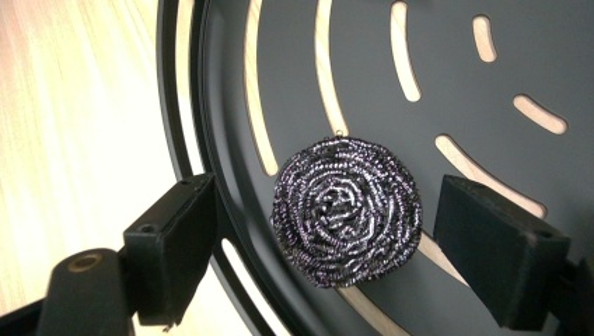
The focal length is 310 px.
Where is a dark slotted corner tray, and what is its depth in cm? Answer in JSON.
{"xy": [541, 161], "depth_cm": 13.5}
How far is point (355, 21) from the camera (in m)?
0.160
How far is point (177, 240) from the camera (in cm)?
7.0
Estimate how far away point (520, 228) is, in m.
0.065
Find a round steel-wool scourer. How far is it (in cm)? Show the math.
Position in the image: (348, 217)
Opposite edges: (276, 237), (415, 184)
Apparent size = sqrt((415 - 276)^2 + (237 - 184)^2) = 149 px
True size: about 5.5 cm
Distance from the camera = focal length * true size / apparent size = 310 * 5.5 / 149 = 11.4 cm
